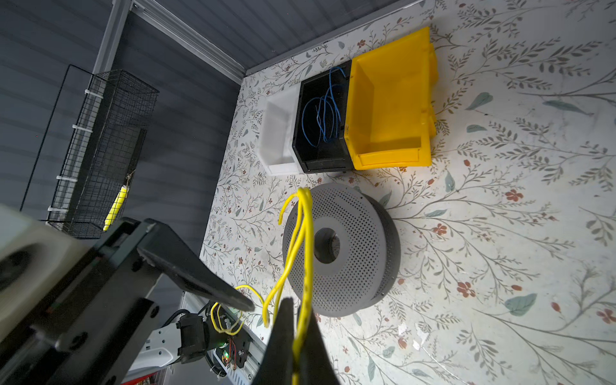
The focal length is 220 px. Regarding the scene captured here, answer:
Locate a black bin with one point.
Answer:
(320, 123)

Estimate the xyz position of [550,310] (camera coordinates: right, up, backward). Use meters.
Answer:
(0.274, -0.124, -0.234)

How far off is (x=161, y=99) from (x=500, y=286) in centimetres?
88.4

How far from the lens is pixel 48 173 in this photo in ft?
1.723

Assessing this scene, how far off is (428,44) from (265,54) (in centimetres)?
57.4

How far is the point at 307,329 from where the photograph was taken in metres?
0.072

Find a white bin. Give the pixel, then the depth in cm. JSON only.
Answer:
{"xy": [280, 133], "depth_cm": 57.1}

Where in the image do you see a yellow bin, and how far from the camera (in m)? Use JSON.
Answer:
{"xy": [390, 99], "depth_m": 0.403}

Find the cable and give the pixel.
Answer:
(308, 233)

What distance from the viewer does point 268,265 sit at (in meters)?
0.534

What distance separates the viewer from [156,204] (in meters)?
0.705

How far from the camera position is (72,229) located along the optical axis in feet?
1.820

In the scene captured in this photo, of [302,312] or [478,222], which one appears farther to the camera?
[478,222]

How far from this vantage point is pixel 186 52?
72.5 centimetres

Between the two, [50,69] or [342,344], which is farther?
[50,69]

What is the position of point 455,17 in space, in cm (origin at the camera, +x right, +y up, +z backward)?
(26.3, 26.5, -35.7)

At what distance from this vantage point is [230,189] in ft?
2.361

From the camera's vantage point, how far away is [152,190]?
69.4 cm

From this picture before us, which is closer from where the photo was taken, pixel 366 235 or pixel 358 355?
pixel 366 235

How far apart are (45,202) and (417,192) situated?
2.712 ft

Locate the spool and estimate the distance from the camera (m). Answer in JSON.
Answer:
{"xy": [350, 249], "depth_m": 0.330}

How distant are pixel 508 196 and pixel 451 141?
0.100 meters
